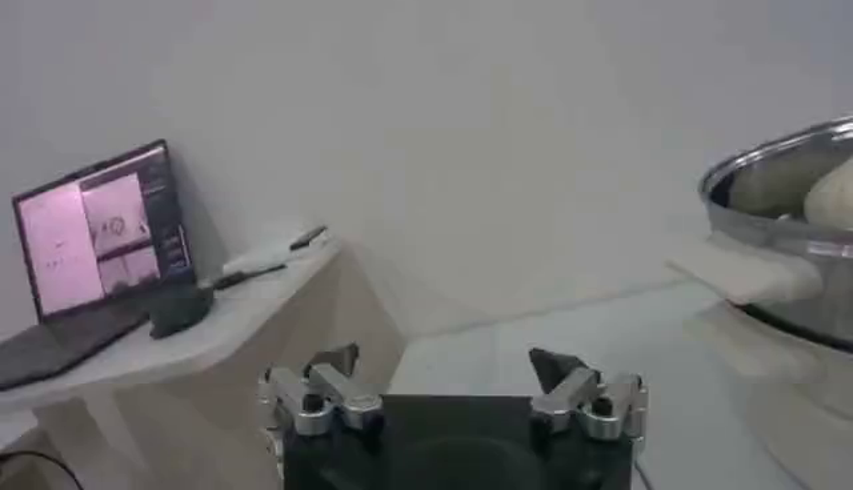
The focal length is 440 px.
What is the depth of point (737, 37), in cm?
54.9
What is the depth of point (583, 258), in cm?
67.0
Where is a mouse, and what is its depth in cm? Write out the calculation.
Location: (179, 308)
Edge pixels: (152, 322), (212, 292)
Span in the image = sqrt((212 - 152)^2 + (322 - 292)^2) = 67 px
Real span ≈ 7.9 cm
Distance = focal length * real span / span in the image = 440 * 7.9 / 67 = 51.9 cm
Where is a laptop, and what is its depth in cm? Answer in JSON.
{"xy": [104, 246], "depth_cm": 78.1}
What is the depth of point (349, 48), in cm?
65.2
